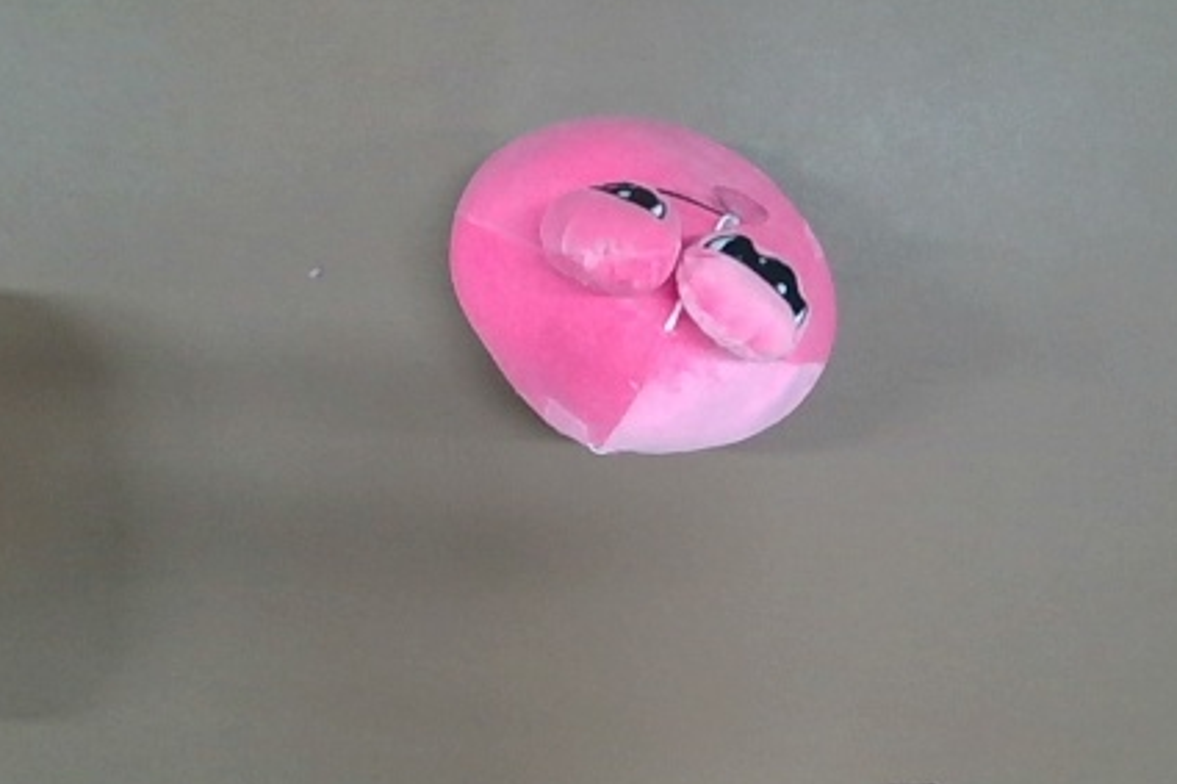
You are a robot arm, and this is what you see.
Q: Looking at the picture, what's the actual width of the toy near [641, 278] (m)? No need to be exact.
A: I'd put it at 0.15m.
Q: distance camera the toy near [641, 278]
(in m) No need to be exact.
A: Somewhere near 0.42m.
